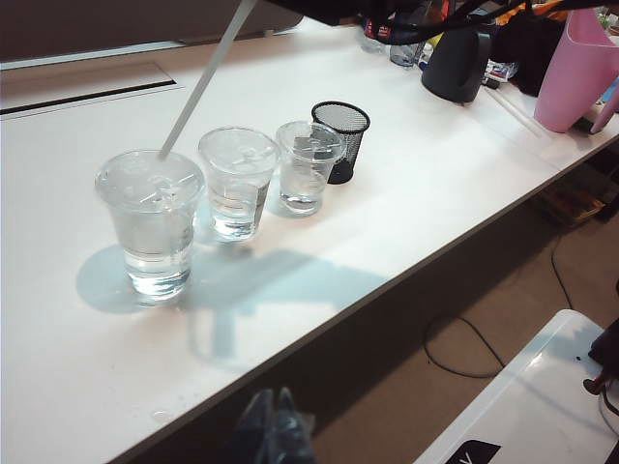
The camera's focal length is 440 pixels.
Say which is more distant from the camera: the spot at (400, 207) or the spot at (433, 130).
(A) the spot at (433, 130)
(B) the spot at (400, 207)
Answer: A
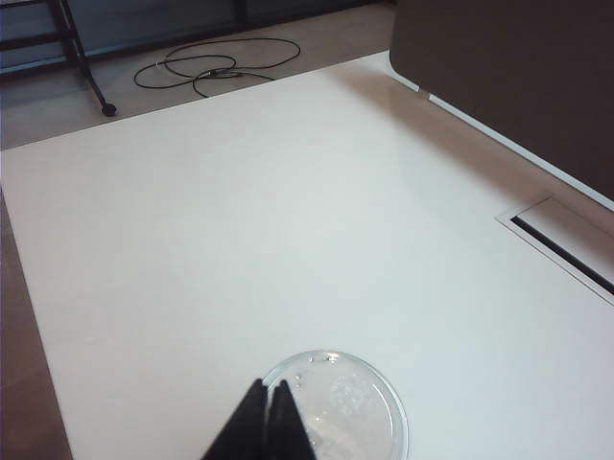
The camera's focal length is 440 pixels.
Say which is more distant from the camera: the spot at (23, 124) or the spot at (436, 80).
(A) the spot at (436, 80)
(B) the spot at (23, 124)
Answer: B
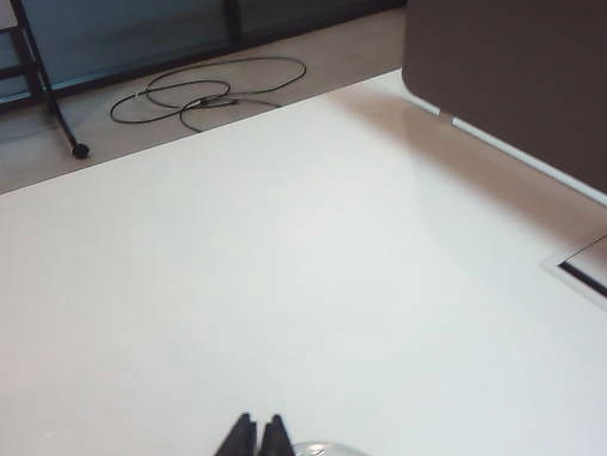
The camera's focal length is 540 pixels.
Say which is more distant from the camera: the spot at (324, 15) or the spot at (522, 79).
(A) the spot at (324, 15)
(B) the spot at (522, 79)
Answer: A
